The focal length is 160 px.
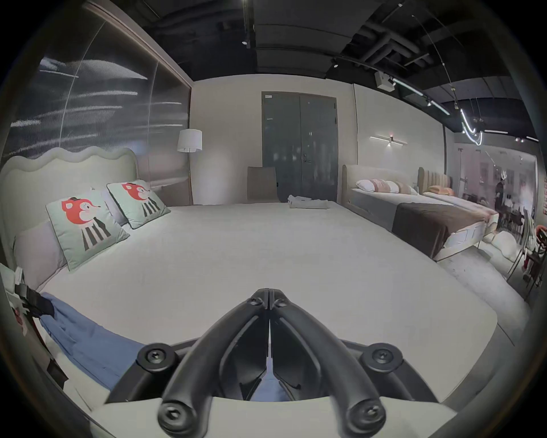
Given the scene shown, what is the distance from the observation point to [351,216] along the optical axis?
0.998m

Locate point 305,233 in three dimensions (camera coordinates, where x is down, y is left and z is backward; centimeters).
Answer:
(6.0, -14.8, -73.1)

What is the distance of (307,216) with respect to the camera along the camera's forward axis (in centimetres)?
99.3

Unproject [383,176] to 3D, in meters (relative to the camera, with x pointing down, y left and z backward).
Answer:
(-0.882, -2.235, -2.718)

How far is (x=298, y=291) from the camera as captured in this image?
0.371 m

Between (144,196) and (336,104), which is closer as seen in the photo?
(144,196)

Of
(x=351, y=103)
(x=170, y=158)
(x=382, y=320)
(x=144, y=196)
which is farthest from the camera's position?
(x=351, y=103)

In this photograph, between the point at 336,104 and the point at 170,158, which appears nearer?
the point at 170,158

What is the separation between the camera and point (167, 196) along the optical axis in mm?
2017

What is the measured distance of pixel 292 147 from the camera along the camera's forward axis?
275.5cm

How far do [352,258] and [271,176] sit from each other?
1.700m

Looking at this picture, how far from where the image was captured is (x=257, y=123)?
2577 mm

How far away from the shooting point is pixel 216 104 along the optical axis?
2410 mm

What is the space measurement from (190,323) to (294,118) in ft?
10.361

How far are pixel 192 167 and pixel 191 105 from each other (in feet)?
4.152

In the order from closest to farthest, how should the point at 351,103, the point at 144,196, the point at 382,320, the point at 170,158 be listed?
1. the point at 382,320
2. the point at 144,196
3. the point at 170,158
4. the point at 351,103

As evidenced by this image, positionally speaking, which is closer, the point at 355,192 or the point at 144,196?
the point at 144,196

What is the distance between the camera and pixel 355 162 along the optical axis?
2.871 metres

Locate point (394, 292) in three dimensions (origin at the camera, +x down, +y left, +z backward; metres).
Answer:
(0.192, -0.318, -0.322)

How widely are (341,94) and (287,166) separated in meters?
1.949

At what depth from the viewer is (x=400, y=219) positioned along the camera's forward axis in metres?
1.460

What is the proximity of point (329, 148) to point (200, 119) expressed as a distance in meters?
2.519

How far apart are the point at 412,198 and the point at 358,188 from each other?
1014mm
